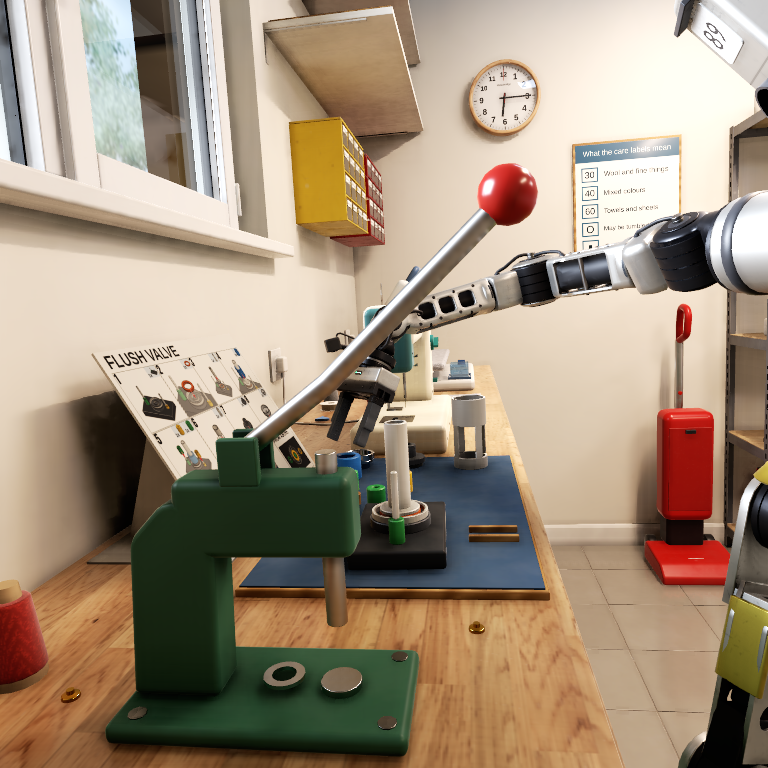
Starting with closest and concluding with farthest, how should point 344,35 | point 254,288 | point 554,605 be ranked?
point 554,605 < point 254,288 < point 344,35

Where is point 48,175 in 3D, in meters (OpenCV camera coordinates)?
(-0.370, -0.230, 0.676)

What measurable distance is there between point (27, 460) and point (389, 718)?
524mm

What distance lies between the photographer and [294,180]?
1.861 m

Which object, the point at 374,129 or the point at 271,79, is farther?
the point at 374,129

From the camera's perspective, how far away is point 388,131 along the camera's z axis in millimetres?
2665

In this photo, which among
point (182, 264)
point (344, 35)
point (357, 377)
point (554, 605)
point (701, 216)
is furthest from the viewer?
point (344, 35)

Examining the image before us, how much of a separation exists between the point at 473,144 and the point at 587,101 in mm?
500

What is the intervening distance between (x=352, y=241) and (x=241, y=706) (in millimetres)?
2195

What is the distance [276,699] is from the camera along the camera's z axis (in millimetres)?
458

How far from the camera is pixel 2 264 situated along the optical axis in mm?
684

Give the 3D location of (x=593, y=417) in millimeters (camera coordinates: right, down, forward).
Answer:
(946, 151, 2770)

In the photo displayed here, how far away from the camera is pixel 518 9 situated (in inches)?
101.62

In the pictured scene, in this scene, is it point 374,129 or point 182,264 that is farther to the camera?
point 374,129

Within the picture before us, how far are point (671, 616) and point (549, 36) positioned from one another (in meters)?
2.347

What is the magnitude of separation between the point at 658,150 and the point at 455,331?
1.130 meters

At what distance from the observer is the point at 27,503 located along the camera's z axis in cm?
70.8

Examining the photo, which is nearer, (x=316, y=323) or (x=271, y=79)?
(x=271, y=79)

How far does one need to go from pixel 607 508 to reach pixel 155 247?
2417 mm

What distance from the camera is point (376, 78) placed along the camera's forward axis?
2029mm

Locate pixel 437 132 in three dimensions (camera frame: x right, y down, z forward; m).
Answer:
(0.235, -1.104, 2.692)

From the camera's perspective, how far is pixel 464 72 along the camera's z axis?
2.644 metres

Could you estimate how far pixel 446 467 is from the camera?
1.080 metres
